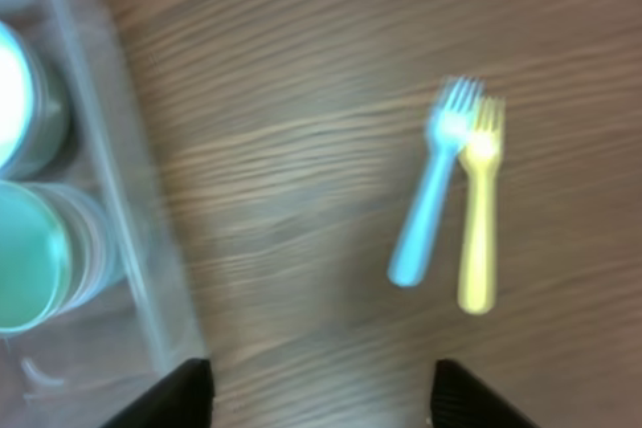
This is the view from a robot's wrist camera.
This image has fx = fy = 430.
Suppose the green cup is slid to the left in the camera's view while the gripper stays still. Relative to the gripper, is the green cup moving away from it or toward it? -> Away from it
If I crop the image to keep only what lies right of the gripper, will the green cup still be in the crop? -> No
